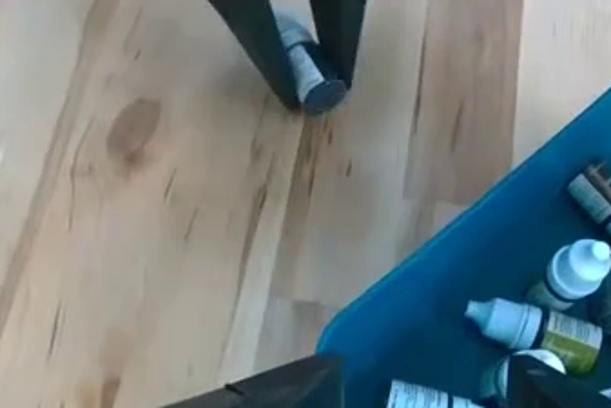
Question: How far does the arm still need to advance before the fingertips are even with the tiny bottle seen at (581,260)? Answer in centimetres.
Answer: 8.2 centimetres

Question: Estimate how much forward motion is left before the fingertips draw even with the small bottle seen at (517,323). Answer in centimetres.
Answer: 8.7 centimetres

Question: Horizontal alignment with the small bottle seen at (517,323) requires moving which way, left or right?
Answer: right

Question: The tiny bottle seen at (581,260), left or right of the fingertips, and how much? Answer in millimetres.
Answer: right by 54 millimetres

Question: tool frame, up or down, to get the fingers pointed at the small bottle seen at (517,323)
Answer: down

